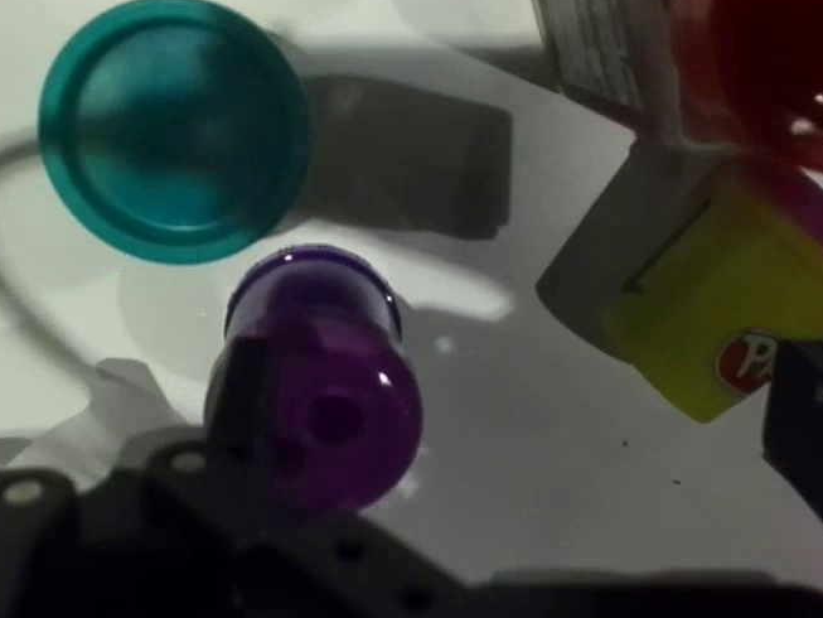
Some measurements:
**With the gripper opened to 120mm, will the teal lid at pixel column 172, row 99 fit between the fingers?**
yes

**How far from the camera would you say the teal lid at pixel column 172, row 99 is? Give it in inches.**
6.9

